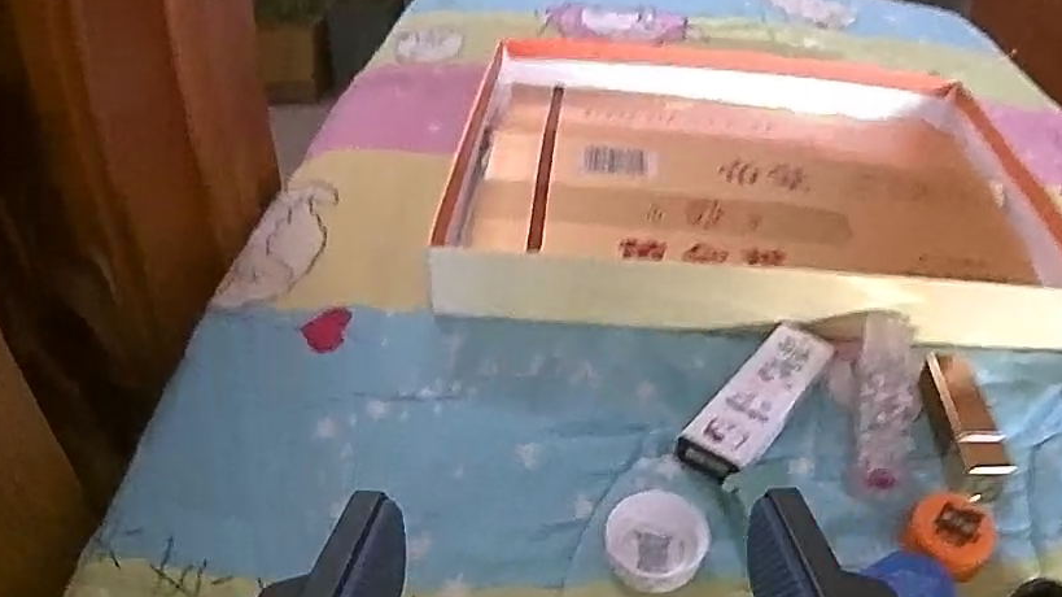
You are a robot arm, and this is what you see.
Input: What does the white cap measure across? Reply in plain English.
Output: I'd say 32 millimetres.
